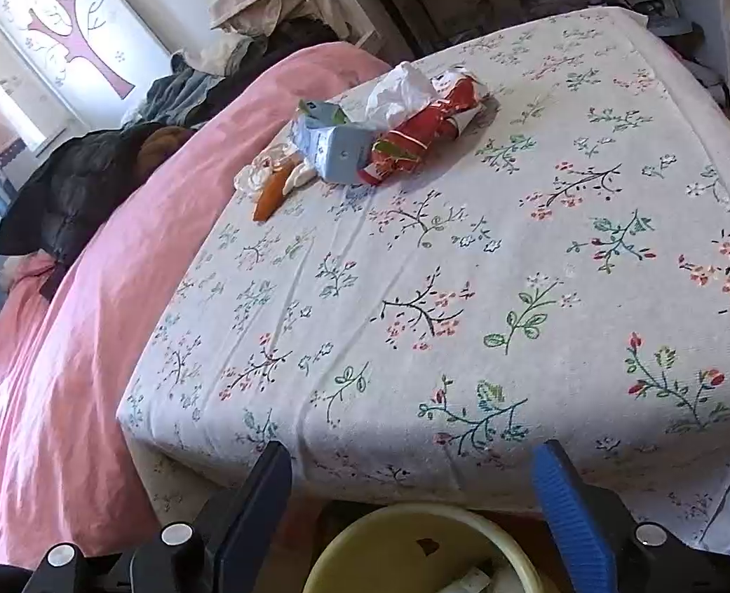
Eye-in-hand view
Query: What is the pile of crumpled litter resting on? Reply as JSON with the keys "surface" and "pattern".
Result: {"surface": "cloth-covered table", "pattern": "floral"}
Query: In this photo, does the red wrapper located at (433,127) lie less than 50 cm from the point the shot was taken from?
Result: Yes.
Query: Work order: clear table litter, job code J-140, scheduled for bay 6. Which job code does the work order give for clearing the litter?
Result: The job code is J-140.
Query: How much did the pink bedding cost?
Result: Can't tell from a photo.
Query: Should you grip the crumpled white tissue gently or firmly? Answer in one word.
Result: Gently
